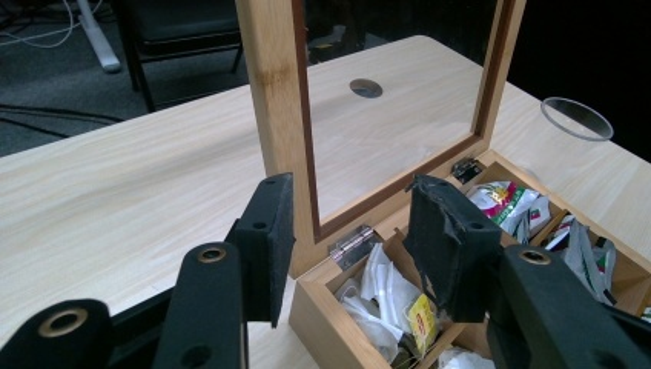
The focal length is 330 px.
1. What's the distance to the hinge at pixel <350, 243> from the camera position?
Roughly 8.7 in from the viewpoint.
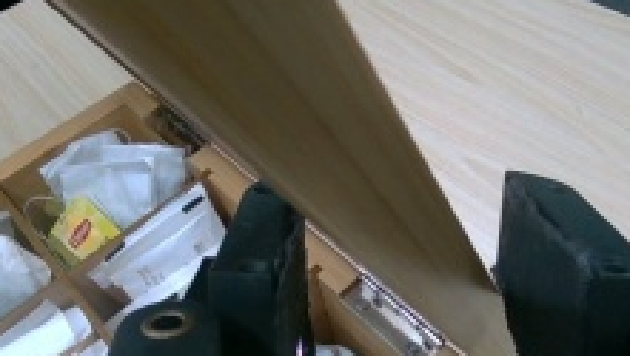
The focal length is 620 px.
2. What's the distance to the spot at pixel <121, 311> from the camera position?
Roughly 10.0 in from the viewpoint.
